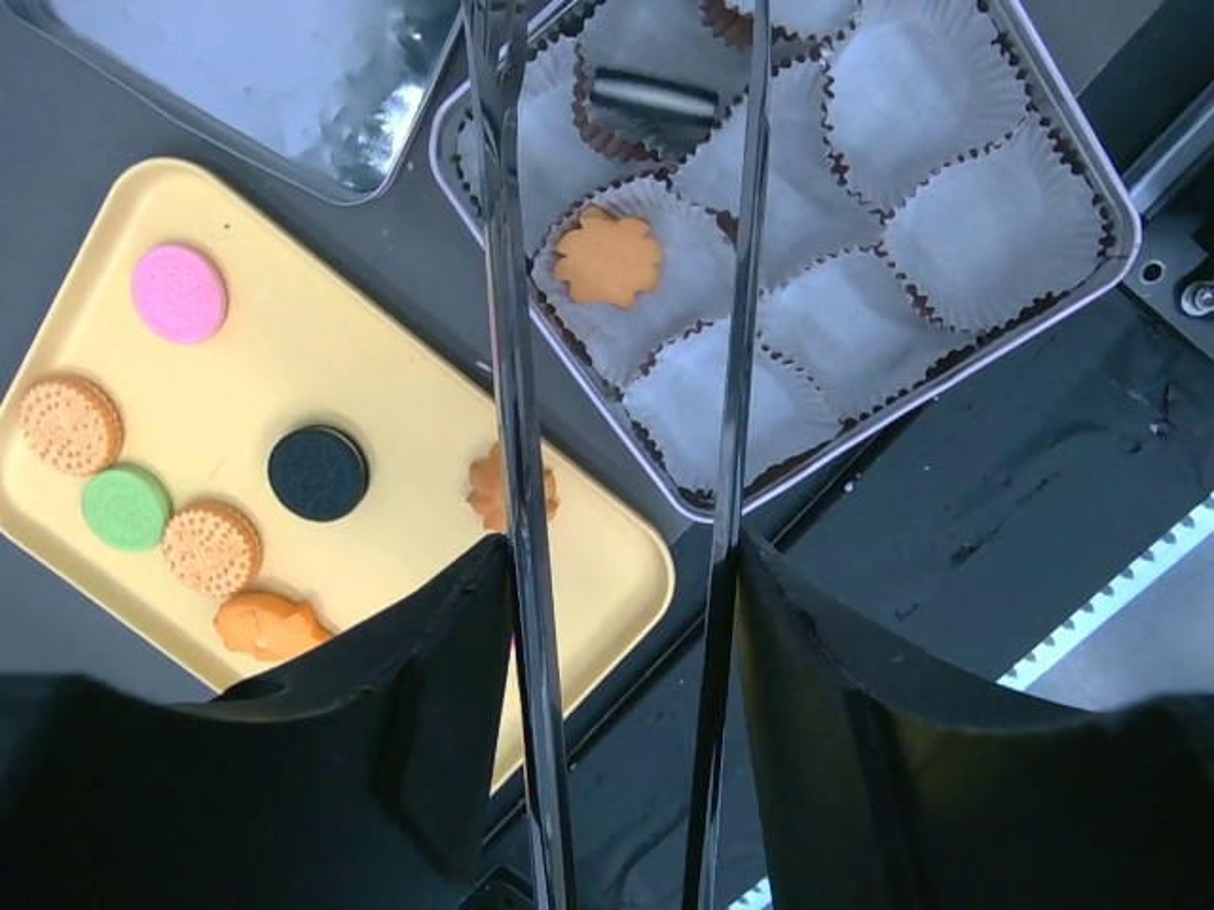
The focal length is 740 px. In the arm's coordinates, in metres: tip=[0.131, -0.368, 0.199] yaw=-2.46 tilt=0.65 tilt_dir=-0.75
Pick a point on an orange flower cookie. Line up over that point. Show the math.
Orange flower cookie: at (609, 264)
Where the gripper would land: (667, 411)
Error right in the picture: about -0.023 m
Error up in the picture: about 0.060 m
Picture right, in the arm's axes = (cos(yaw), sin(yaw)) = (cos(-2.46), sin(-2.46)) = (-0.777, -0.630)
Picture up, in the arm's axes = (-sin(yaw), cos(yaw)) = (0.630, -0.777)
Move = error right * picture right + error up * picture up = -0.023 * (-0.777, -0.630) + 0.060 * (0.630, -0.777) = (0.056, -0.032) m
New position = tip + move = (0.131, -0.368) + (0.056, -0.032) = (0.187, -0.400) m
Length of the move = sqrt(0.056^2 + (-0.032)^2) = 0.064 m
Lined up to begin with (within 0.02 m)? 0.064 >= 0.02, so no
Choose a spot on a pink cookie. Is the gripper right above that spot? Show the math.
Pink cookie: at (179, 289)
Where the gripper would land: (667, 411)
Error right in the picture: about -0.222 m
Error up in the picture: about 0.053 m
Picture right, in the arm's axes = (cos(yaw), sin(yaw)) = (cos(-2.46), sin(-2.46)) = (-0.777, -0.630)
Picture up, in the arm's axes = (-sin(yaw), cos(yaw)) = (0.630, -0.777)
Move = error right * picture right + error up * picture up = -0.222 * (-0.777, -0.630) + 0.053 * (0.630, -0.777) = (0.206, 0.099) m
New position = tip + move = (0.131, -0.368) + (0.206, 0.099) = (0.337, -0.269) m
Length of the move = sqrt(0.206^2 + 0.099^2) = 0.229 m
Lined up (within 0.02 m)? 0.229 >= 0.02, so no
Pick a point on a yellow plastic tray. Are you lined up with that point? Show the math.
Yellow plastic tray: at (306, 351)
Where the gripper would land: (667, 411)
Error right in the picture: about -0.166 m
Error up in the picture: about 0.024 m
Picture right, in the arm's axes = (cos(yaw), sin(yaw)) = (cos(-2.46), sin(-2.46)) = (-0.777, -0.630)
Picture up, in the arm's axes = (-sin(yaw), cos(yaw)) = (0.630, -0.777)
Move = error right * picture right + error up * picture up = -0.166 * (-0.777, -0.630) + 0.024 * (0.630, -0.777) = (0.144, 0.086) m
New position = tip + move = (0.131, -0.368) + (0.144, 0.086) = (0.275, -0.282) m
Length of the move = sqrt(0.144^2 + 0.086^2) = 0.168 m
Lined up (within 0.02 m)? 0.168 >= 0.02, so no
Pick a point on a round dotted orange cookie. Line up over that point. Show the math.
Round dotted orange cookie: at (69, 418)
Where the gripper would land: (667, 411)
Error right in the picture: about -0.287 m
Error up in the picture: about -0.006 m
Picture right, in the arm's axes = (cos(yaw), sin(yaw)) = (cos(-2.46), sin(-2.46)) = (-0.777, -0.630)
Picture up, in the arm's axes = (-sin(yaw), cos(yaw)) = (0.630, -0.777)
Move = error right * picture right + error up * picture up = -0.287 * (-0.777, -0.630) + (-0.006) * (0.630, -0.777) = (0.219, 0.185) m
New position = tip + move = (0.131, -0.368) + (0.219, 0.185) = (0.350, -0.183) m
Length of the move = sqrt(0.219^2 + 0.185^2) = 0.287 m
Lined up to begin with (within 0.02 m)? 0.287 >= 0.02, so no
